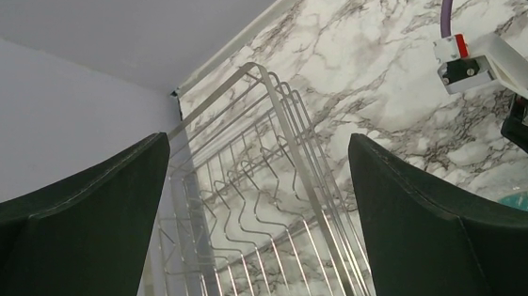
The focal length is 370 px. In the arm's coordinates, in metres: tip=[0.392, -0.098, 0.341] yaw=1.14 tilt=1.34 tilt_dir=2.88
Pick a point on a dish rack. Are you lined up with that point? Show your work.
Dish rack: pixel (259, 238)
Where the gripper would land if it went straight down: (443, 212)
Gap right in the picture ≈ -0.249 m
Gap up in the picture ≈ -0.018 m
Picture right, in the arm's axes = (cos(yaw), sin(yaw)) = (cos(1.14), sin(1.14)) = (0.418, 0.909)
Picture up, in the arm's axes = (-sin(yaw), cos(yaw)) = (-0.909, 0.418)
Move = gap right × picture right + gap up × picture up = -0.249 × (0.418, 0.909) + (-0.018) × (-0.909, 0.418) = (-0.088, -0.234) m
Goal = tip + move = (0.392, -0.098) + (-0.088, -0.234) = (0.304, -0.332) m
Length of the move = √((-0.088)² + (-0.234)²) = 0.250 m
Lined up (within 0.02 m)? 0.250 ≥ 0.02, so no
